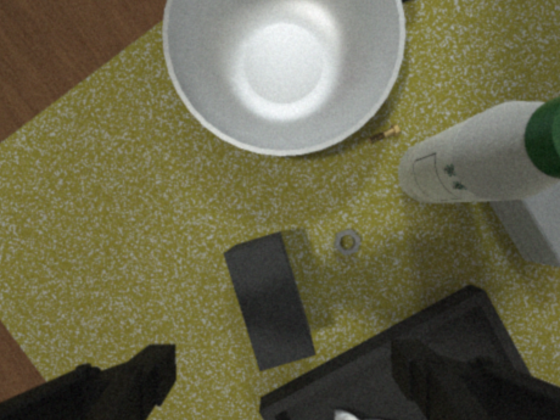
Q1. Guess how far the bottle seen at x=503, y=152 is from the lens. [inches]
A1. Around 5.4 in.

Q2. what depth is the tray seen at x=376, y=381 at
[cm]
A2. Around 24.1 cm.

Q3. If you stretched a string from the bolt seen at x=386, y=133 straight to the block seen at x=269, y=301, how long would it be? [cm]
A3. Around 13.8 cm.

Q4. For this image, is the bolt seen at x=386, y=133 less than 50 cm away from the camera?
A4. Yes.

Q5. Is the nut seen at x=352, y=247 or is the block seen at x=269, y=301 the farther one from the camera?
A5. The nut.

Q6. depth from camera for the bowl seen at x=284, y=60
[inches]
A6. Around 9.5 in.

